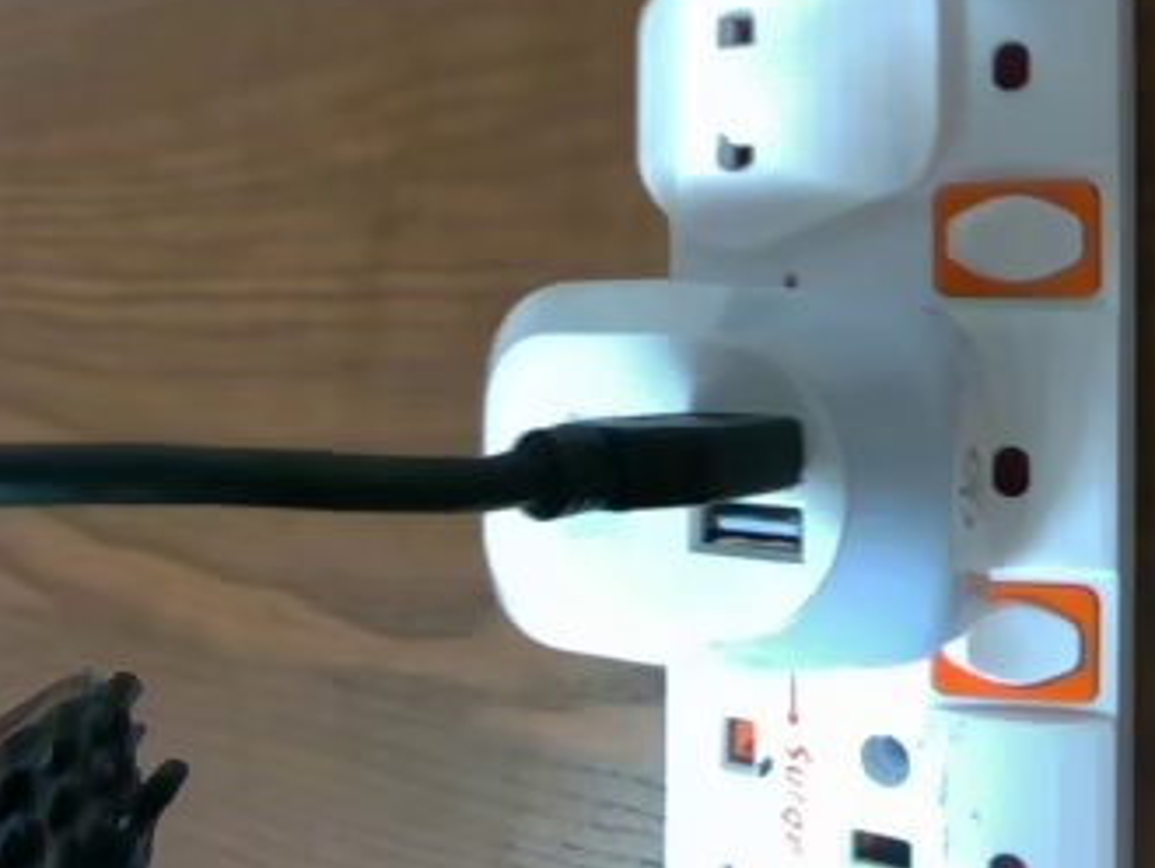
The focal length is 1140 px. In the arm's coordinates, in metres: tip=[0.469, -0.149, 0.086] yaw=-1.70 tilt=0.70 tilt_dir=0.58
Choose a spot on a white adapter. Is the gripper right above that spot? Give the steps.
White adapter: pixel (873, 610)
Going straight down, the gripper lands at: (837, 649)
Offset right in the image ≈ 0.004 m
Offset up in the image ≈ 0.005 m
Image right, in the arm's axes = (cos(yaw), sin(yaw)) = (cos(-1.70), sin(-1.70)) = (-0.129, -0.992)
Image up, in the arm's axes = (-sin(yaw), cos(yaw)) = (0.992, -0.129)
Move = offset right × image right + offset up × image up = 0.004 × (-0.129, -0.992) + 0.005 × (0.992, -0.129) = (0.004, -0.005) m
Goal = tip + move = (0.469, -0.149) + (0.004, -0.005) = (0.473, -0.154) m
Length of the move = √(0.004² + (-0.005)²) = 0.006 m
Lined up (within 0.02 m)? 0.006 < 0.02, so yes
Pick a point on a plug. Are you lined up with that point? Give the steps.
Plug: pixel (789, 33)
Going straight down, the gripper lands at: (837, 649)
Offset right in the image ≈ -0.015 m
Offset up in the image ≈ 0.084 m
Image right, in the arm's axes = (cos(yaw), sin(yaw)) = (cos(-1.70), sin(-1.70)) = (-0.129, -0.992)
Image up, in the arm's axes = (-sin(yaw), cos(yaw)) = (0.992, -0.129)
Move = offset right × image right + offset up × image up = -0.015 × (-0.129, -0.992) + 0.084 × (0.992, -0.129) = (0.085, 0.004) m
Goal = tip + move = (0.469, -0.149) + (0.085, 0.004) = (0.554, -0.145) m
Length of the move = √(0.085² + 0.004²) = 0.085 m
Lined up (within 0.02 m)? 0.085 ≥ 0.02, so no
